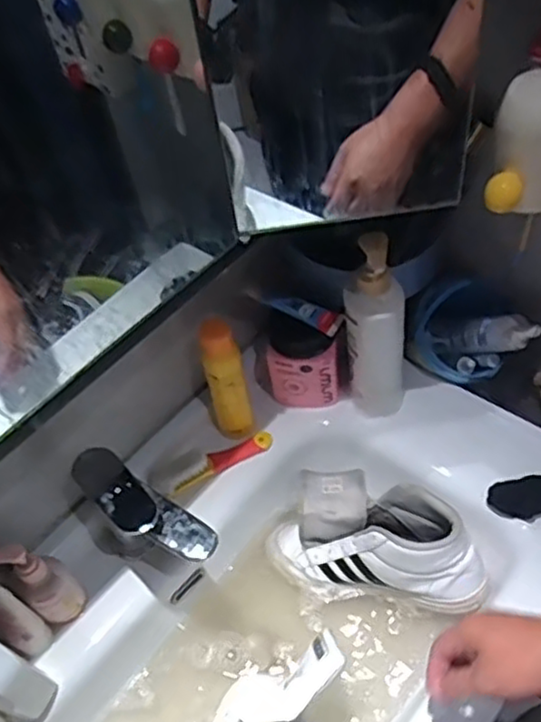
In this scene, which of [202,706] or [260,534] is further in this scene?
[260,534]

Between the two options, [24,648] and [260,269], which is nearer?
[24,648]

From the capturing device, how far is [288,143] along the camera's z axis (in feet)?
4.425

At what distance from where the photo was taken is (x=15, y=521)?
770 millimetres

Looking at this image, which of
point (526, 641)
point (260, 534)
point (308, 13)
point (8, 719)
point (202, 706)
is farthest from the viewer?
point (308, 13)

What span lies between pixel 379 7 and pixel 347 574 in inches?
31.74

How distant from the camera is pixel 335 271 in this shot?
84.7 cm

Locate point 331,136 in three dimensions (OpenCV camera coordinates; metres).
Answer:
(0.111, -0.370, 1.289)

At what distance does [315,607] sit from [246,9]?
0.951 meters

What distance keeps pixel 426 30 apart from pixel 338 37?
14.8cm

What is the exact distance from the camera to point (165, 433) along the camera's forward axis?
88.1 cm

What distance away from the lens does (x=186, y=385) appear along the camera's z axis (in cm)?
87.8

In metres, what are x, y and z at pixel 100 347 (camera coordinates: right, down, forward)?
(-0.130, -0.004, 0.558)

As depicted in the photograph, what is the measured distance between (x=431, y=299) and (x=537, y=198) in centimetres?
26.3

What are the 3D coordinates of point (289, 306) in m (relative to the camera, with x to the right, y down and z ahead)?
(0.024, -0.055, 0.850)

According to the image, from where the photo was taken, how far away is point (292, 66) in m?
1.248

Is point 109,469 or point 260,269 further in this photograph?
point 260,269

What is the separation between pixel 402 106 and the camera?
981 millimetres

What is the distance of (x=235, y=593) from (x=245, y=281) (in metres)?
0.394

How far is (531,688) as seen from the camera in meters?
0.470

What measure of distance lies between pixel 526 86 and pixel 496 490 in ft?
1.349

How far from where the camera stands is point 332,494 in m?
0.832

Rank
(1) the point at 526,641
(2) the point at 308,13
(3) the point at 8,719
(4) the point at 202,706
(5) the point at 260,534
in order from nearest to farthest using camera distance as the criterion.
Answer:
(1) the point at 526,641 → (3) the point at 8,719 → (4) the point at 202,706 → (5) the point at 260,534 → (2) the point at 308,13
